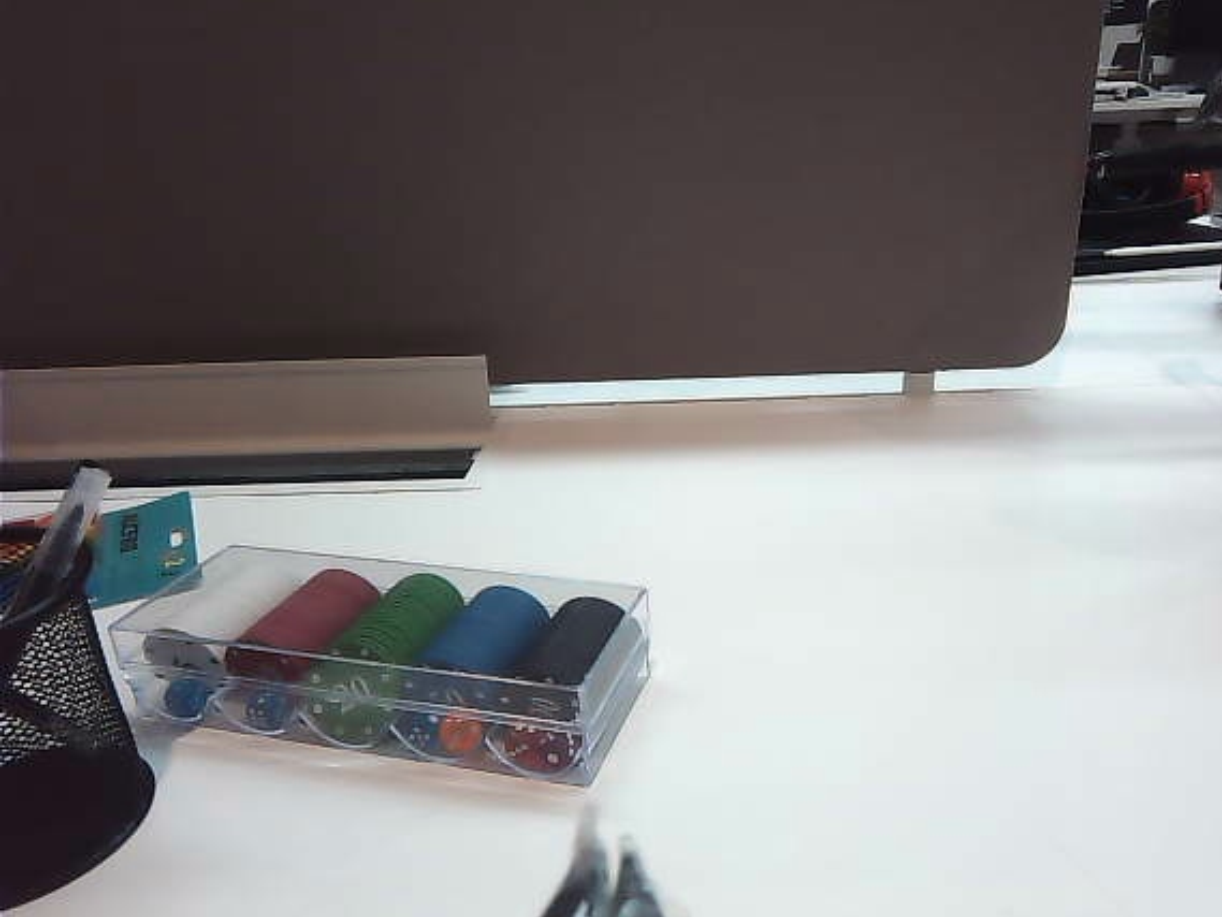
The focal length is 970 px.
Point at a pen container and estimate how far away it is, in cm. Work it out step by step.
Pixel: (56, 726)
Opposite edges: (77, 555), (77, 875)
Size in the image = 875 − 555 = 320 px
Real size ≈ 10.7 cm
Distance = focal length × real size / size in the image = 970 × 10.7 / 320 = 32.4 cm
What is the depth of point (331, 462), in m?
0.664
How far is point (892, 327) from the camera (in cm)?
71.2
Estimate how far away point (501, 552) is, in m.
0.533
